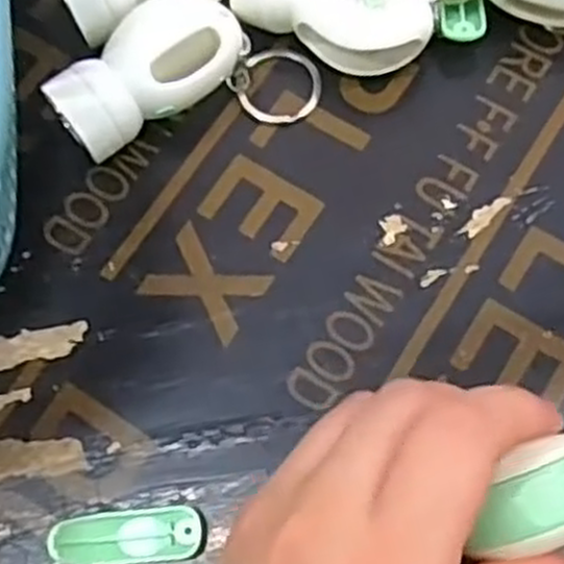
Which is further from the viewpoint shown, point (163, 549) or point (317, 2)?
point (317, 2)

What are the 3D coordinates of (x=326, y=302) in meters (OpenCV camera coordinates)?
(0.015, 0.007, 0.272)

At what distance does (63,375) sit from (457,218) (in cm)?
13.8

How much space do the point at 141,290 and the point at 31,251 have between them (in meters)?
0.040

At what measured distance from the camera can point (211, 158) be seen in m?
0.291

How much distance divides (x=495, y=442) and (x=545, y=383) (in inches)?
3.36

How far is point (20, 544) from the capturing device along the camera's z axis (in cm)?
25.3

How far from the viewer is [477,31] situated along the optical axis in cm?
28.5

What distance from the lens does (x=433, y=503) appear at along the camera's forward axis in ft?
0.565

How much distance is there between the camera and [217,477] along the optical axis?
0.256m

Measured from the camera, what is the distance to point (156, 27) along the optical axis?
27.8 cm

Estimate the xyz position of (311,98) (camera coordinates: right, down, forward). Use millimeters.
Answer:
(11, -65, 296)

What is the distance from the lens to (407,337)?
10.40 inches

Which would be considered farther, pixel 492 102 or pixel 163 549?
pixel 492 102

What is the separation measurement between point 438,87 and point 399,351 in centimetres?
9.9

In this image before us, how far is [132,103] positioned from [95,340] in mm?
78

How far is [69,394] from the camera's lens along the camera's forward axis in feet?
0.880

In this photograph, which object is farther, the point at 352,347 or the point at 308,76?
the point at 308,76

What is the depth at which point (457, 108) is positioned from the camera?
29.1 cm

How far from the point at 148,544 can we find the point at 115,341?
0.065 metres

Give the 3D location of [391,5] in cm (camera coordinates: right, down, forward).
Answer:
(3.6, -9.0, 27.3)
